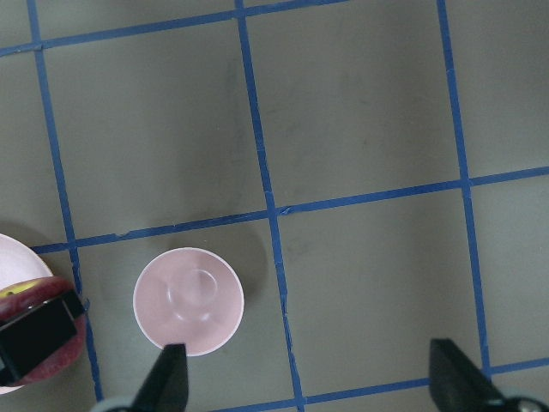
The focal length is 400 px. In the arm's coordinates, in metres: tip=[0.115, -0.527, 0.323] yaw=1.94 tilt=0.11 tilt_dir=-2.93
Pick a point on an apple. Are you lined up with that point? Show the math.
Apple: at (21, 295)
Going straight down, the gripper lands at: (284, 256)
Gap right in the picture ≈ -0.218 m
Gap up in the picture ≈ -0.009 m
Picture right, in the arm's axes = (cos(yaw), sin(yaw)) = (cos(1.94), sin(1.94)) = (-0.361, 0.933)
Picture up, in the arm's axes = (-sin(yaw), cos(yaw)) = (-0.933, -0.361)
Move = gap right · picture right + gap up · picture up = -0.218 · (-0.361, 0.933) + (-0.009) · (-0.933, -0.361) = (0.087, -0.200) m
Target = tip + move = (0.115, -0.527) + (0.087, -0.200) = (0.202, -0.727) m
Length of the move = √(0.087² + (-0.200)²) = 0.218 m
Lined up (within 0.02 m)? 0.218 ≥ 0.02, so no
